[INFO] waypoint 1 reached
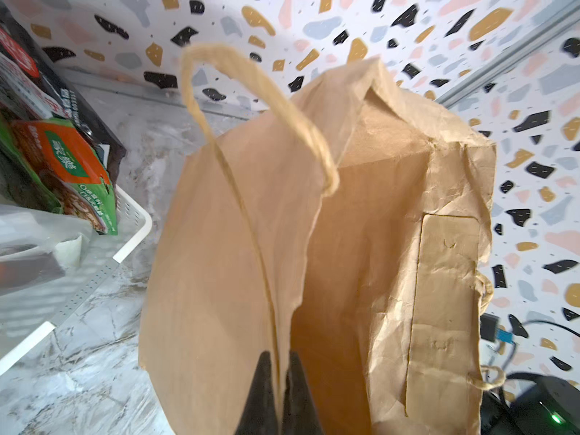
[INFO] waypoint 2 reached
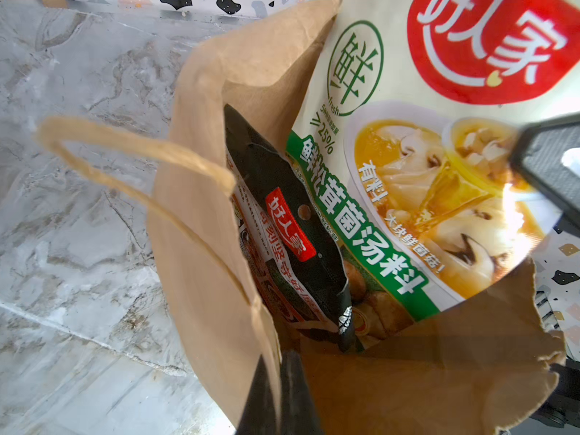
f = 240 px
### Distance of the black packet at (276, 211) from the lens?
152 mm

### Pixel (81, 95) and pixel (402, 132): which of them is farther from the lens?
Pixel (81, 95)

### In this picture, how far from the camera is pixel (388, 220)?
147 mm

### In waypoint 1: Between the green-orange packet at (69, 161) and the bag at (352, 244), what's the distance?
297 mm

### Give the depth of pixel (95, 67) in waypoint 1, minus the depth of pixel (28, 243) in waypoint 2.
127 mm

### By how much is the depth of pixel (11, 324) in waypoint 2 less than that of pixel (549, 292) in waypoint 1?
306 mm

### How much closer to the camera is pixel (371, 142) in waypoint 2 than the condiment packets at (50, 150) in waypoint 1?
87 mm

